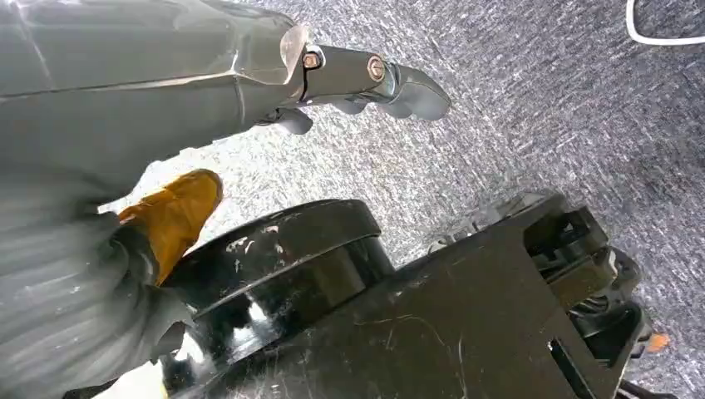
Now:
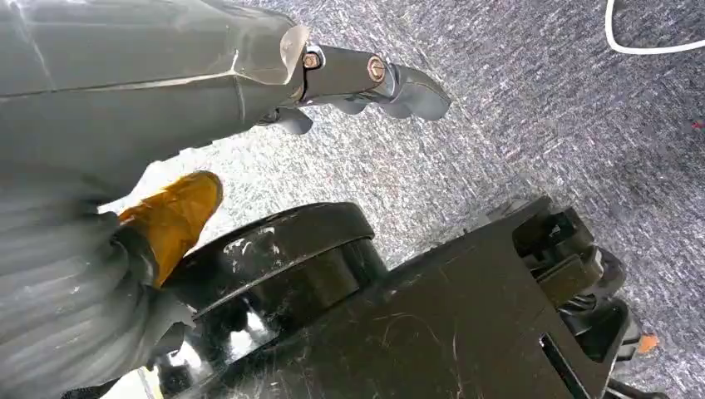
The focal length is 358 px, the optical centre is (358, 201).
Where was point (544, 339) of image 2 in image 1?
[553, 343]
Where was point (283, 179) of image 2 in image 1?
[291, 169]
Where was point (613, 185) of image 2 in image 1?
[628, 181]
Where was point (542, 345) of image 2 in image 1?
[550, 349]
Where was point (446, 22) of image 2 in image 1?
[460, 10]
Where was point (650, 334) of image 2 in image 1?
[661, 333]
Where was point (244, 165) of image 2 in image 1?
[251, 153]
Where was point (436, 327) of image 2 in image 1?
[442, 329]
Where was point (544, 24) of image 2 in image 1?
[561, 13]
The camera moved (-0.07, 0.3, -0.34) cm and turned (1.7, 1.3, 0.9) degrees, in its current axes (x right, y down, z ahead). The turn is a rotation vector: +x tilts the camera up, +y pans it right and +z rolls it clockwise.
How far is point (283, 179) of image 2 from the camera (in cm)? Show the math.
In image 1: (291, 169)
Lens distortion: small
Corrected for the turn = (291, 169) rotated by (-1.7, -1.3, -0.9) degrees = (282, 181)
Disparity in y = 181 - 179 = 2 px, too small to triangulate
Depth by eye ≈ 73.7 cm
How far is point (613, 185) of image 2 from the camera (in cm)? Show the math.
In image 1: (628, 181)
Lens distortion: small
Corrected for the turn = (628, 181) rotated by (-1.7, -1.3, -0.9) degrees = (615, 188)
Disparity in y = 188 - 185 = 3 px, too small to triangulate
Depth by eye ≈ 47.1 cm
